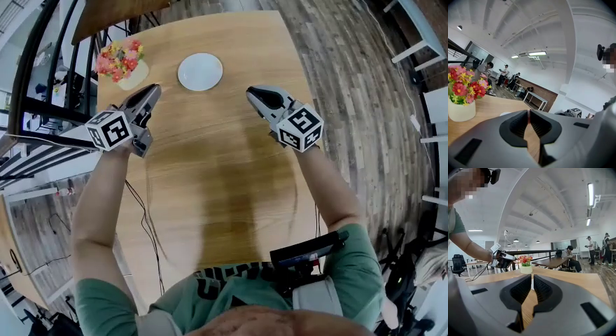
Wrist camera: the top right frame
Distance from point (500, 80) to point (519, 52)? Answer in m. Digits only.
3.04

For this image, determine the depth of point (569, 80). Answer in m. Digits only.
2.03

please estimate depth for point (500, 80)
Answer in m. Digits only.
3.03

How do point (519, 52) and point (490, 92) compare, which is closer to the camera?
point (490, 92)

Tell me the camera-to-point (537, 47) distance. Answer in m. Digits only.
2.69

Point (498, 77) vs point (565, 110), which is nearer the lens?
point (565, 110)

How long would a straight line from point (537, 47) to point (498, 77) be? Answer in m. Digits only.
4.73

